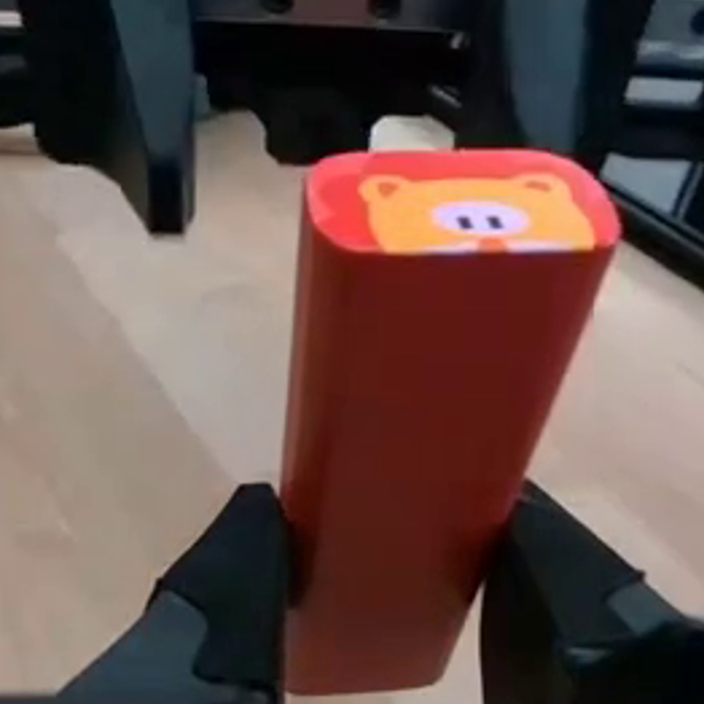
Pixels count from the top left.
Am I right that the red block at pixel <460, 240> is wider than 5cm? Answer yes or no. no
